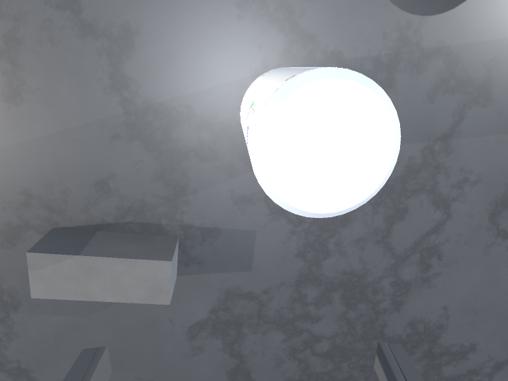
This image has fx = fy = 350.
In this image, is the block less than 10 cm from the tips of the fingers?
no
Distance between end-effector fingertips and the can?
9.0 cm
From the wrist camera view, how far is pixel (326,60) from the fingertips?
21.8 cm
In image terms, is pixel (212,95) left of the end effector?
yes
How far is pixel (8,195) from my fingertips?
26.0 cm
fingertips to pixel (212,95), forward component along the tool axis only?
19.3 cm
